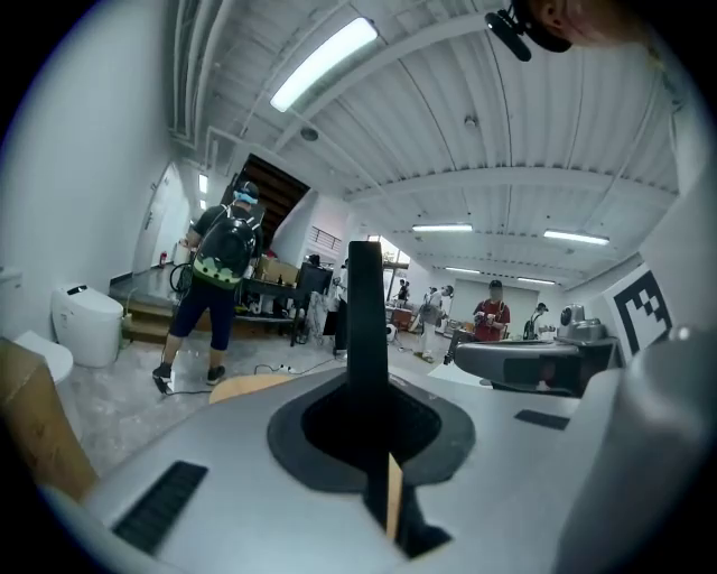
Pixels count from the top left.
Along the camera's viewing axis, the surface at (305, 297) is 3.1 metres out.
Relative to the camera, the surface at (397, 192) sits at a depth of 2.4 metres.
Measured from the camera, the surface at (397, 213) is 3.4 metres away.
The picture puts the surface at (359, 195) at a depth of 2.9 metres.
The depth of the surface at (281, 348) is 2.1 metres.
